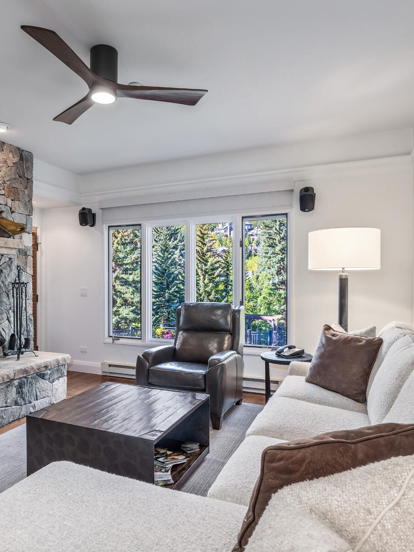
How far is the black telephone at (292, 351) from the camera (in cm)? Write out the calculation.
Edge pixels: (275, 352), (304, 349)
Physical span parallel to the image plane ~ 24.8 cm
Span in the image = sqrt((304 - 275)**2 + (352 - 349)**2) = 29 px
Focal length ~ 400 px
Depth = focal length * physical span / span in the image = 400 * 24.8 / 29 = 342.1 cm
